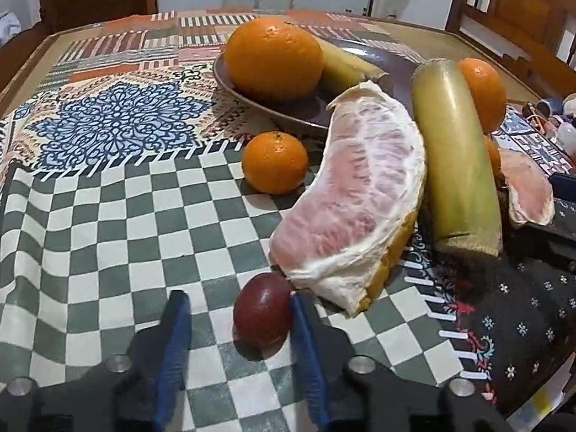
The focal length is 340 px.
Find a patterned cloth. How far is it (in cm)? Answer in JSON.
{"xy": [108, 196], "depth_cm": 17.1}
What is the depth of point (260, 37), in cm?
18.3
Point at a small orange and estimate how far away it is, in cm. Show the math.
Pixel: (273, 158)
Endpoints: (241, 162), (308, 162)
Size in pixels = 308 − 241 = 67 px
Actual size ≈ 3.2 cm
Depth = focal length × actual size ÷ size in pixels = 340 × 3.2 ÷ 67 = 16.2 cm
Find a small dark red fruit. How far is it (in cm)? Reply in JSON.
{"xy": [261, 313], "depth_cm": 10.9}
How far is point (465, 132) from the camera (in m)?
0.13
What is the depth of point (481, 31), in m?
1.14
